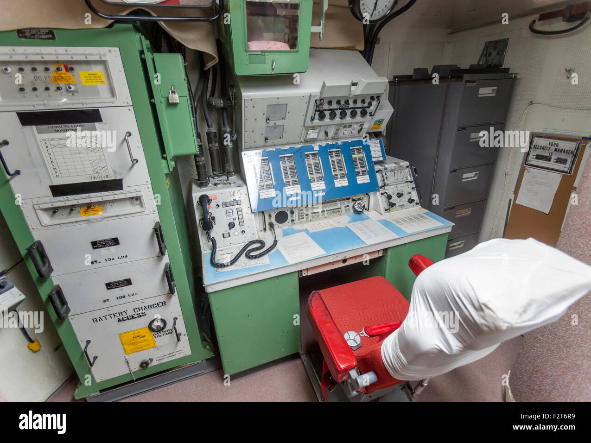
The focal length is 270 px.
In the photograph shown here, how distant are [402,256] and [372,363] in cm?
109

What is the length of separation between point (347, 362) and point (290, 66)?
1758 mm

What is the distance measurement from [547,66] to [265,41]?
2.44 meters

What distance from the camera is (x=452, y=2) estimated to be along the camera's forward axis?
103 inches

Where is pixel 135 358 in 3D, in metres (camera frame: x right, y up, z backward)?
(-1.09, -0.94, -1.84)

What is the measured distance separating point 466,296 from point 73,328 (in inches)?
82.3

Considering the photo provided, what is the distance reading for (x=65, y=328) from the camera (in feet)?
5.35

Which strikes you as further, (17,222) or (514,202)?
(514,202)

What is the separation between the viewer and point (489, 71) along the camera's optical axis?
246cm

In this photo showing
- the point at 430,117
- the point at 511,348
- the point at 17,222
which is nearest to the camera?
the point at 17,222

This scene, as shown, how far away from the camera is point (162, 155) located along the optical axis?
63.2 inches

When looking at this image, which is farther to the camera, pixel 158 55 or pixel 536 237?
pixel 536 237

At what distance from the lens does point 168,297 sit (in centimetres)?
178

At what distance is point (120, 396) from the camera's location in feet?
6.28

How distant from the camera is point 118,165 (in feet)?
4.79

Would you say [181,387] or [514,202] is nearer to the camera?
[181,387]

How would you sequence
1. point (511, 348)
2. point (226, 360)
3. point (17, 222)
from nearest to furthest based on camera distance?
point (17, 222) → point (226, 360) → point (511, 348)

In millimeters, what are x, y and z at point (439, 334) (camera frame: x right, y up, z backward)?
(430, -336, -801)

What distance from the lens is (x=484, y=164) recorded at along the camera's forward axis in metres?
2.73

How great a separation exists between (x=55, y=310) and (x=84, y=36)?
56.6 inches

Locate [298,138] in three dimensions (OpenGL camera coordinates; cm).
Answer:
(2, 67, -219)

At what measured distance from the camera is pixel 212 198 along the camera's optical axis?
6.30 feet

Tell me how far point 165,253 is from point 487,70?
313 cm
